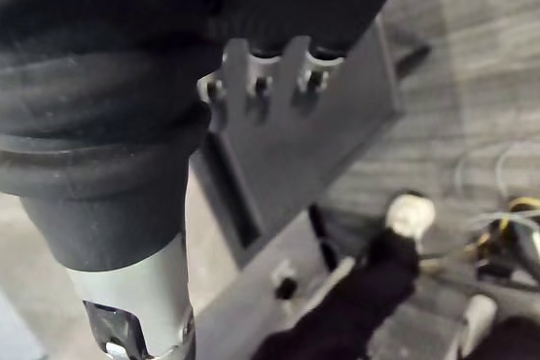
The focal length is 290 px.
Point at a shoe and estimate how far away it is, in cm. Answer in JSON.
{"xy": [411, 213], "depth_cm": 73.9}
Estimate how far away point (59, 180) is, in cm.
5.3
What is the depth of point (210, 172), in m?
0.267
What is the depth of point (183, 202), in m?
0.077
